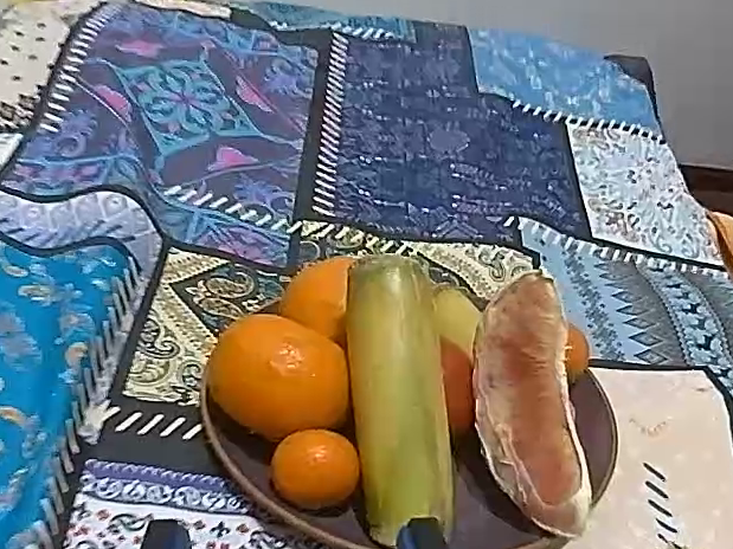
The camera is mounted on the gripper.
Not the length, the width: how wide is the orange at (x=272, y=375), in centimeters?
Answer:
5.9 centimeters.
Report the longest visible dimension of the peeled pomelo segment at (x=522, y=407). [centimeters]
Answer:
9.9 centimeters.
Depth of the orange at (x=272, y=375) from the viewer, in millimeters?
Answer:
283 millimeters.
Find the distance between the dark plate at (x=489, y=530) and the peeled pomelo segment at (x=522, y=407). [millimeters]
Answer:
52 millimeters.
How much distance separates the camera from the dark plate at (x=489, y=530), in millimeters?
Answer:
283 millimeters.
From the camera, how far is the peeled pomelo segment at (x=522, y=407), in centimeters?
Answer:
28.2 centimeters.
